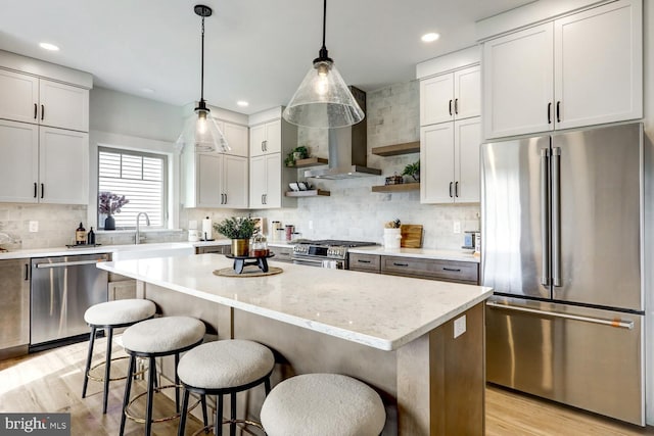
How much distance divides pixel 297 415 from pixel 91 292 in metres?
3.41

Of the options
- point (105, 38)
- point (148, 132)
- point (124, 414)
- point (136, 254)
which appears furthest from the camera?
point (148, 132)

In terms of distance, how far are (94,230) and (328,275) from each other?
3427 mm

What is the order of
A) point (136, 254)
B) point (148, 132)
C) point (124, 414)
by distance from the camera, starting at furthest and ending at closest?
point (148, 132), point (136, 254), point (124, 414)

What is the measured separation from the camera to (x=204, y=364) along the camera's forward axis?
1.48 metres

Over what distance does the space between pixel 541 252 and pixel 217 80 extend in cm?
362

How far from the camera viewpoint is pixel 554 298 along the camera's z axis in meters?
2.37

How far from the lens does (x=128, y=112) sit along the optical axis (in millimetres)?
4488

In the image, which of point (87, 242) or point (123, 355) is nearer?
point (123, 355)

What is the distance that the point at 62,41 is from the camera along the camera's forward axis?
3.15m

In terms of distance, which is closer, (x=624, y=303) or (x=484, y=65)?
(x=624, y=303)

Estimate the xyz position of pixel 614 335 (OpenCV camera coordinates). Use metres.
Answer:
(1.76, 0.72, 2.17)

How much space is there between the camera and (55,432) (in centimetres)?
210

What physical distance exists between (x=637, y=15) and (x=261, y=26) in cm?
260

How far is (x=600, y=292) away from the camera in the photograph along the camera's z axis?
2.21 m

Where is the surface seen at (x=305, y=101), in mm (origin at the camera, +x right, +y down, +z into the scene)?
(-105, -558, 1705)

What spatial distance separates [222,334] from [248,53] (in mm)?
2640

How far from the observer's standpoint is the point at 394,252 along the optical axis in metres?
3.40

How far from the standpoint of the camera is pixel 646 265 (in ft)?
6.93

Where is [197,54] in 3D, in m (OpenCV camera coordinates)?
(-1.24, -1.56, 3.40)

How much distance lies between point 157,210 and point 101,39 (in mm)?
2355

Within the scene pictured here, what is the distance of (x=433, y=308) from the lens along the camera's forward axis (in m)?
1.33
